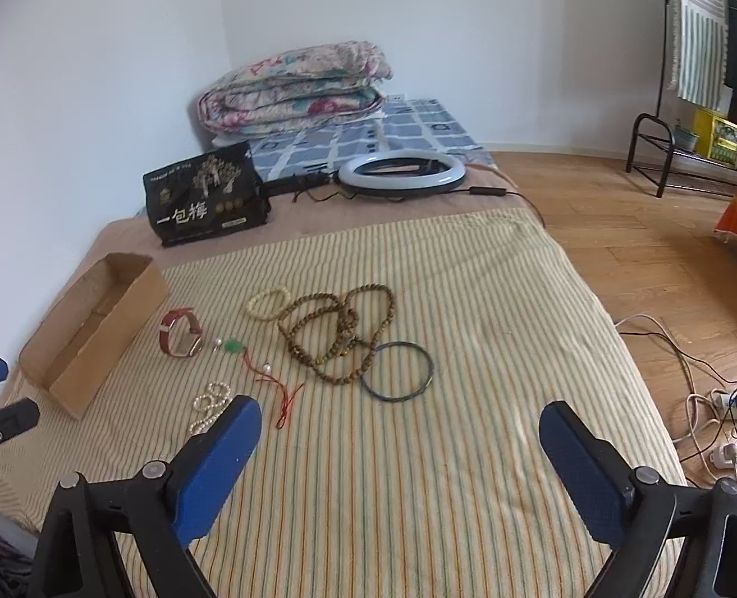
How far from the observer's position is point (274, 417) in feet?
0.992

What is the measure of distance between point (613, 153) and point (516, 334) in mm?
2071

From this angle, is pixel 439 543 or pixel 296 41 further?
pixel 296 41

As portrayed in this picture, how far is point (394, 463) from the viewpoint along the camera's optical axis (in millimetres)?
259

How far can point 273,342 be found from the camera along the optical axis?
375 mm

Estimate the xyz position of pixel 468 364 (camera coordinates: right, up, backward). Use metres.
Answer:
(0.097, -0.064, -0.320)

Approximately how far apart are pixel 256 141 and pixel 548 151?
1.558 m

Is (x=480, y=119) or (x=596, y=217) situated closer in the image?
(x=596, y=217)

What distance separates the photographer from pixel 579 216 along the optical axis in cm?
112.7

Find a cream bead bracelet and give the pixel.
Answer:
(268, 300)

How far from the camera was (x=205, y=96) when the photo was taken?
103.9 cm

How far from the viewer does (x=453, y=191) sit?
1.987ft

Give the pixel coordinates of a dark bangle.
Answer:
[397, 371]

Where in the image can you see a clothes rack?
(724, 54)

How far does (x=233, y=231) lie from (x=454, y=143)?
0.654 metres

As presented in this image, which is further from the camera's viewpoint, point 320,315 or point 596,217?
point 596,217

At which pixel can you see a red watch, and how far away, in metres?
(180, 340), 0.394 metres

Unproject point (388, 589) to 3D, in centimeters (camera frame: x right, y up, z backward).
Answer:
(0.9, -20.6, -18.0)

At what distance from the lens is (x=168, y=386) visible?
340 mm

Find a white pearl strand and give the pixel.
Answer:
(209, 403)

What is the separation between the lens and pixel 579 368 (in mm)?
294

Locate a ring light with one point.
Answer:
(399,174)

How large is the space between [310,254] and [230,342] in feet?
0.587
